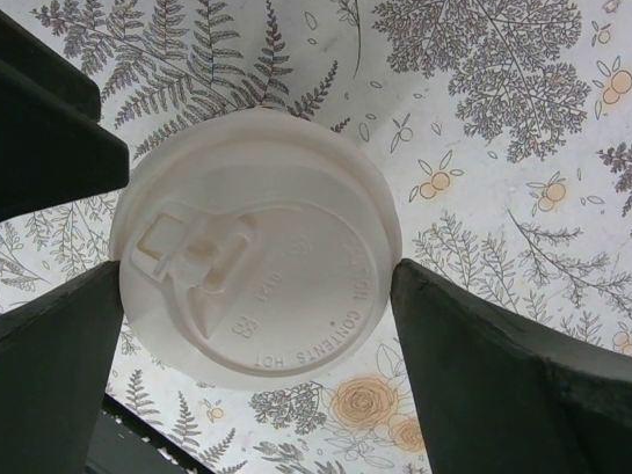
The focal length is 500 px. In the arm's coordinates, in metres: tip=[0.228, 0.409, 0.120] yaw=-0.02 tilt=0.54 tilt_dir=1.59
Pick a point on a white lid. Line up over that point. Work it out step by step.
White lid: pixel (255, 231)
Spot straight below the gripper: (255, 263)
Offset right in the image ≈ 0.001 m
Offset up in the image ≈ 0.013 m
Image right, in the arm's axes = (cos(yaw), sin(yaw)) = (cos(-0.02), sin(-0.02)) = (1.000, -0.020)
Image up, in the arm's axes = (-sin(yaw), cos(yaw)) = (0.020, 1.000)
Move = offset right × image right + offset up × image up = 0.001 × (1.000, -0.020) + 0.013 × (0.020, 1.000) = (0.001, 0.013) m
Target = tip + move = (0.228, 0.409) + (0.001, 0.013) = (0.229, 0.422) m
Length of the move = √(0.001² + 0.013²) = 0.013 m
Lined up already (within 0.02 m)? 0.013 < 0.02, so yes
